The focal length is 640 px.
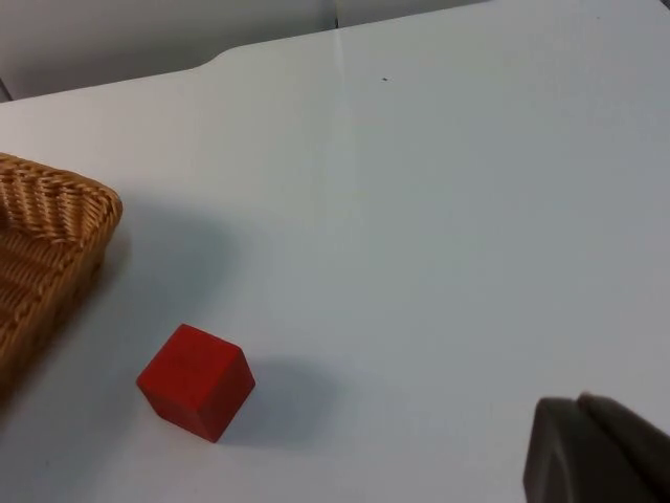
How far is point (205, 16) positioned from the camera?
742mm

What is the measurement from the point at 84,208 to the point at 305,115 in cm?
23.3

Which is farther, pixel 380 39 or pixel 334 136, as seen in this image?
pixel 380 39

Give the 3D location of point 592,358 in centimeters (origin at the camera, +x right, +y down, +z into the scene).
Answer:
(17.0, 5.9, 42.4)

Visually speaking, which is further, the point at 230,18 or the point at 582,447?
the point at 230,18

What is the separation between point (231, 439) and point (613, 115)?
0.436 meters

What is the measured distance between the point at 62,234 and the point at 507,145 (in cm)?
39.6

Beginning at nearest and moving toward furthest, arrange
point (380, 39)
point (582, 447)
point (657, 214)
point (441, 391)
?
point (582, 447)
point (441, 391)
point (657, 214)
point (380, 39)

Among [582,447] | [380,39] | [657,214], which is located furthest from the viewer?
[380,39]

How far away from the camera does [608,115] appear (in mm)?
581

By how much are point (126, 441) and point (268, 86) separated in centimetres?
40.4

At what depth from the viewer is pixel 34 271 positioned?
0.537m

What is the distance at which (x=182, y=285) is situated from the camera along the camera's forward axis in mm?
512

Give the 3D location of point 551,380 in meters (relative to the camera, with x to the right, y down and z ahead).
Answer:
(0.141, 0.072, 0.417)

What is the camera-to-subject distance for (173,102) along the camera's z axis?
68.1 centimetres

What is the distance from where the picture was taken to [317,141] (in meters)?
0.609

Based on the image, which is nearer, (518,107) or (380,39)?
(518,107)

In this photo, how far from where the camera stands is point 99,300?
513mm

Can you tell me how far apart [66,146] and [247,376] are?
14.51 inches

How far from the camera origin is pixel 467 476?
385 millimetres

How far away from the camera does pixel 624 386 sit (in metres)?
0.409

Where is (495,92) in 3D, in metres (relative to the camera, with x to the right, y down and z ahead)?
(0.157, -0.172, 0.624)

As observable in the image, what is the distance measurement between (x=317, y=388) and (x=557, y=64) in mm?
422
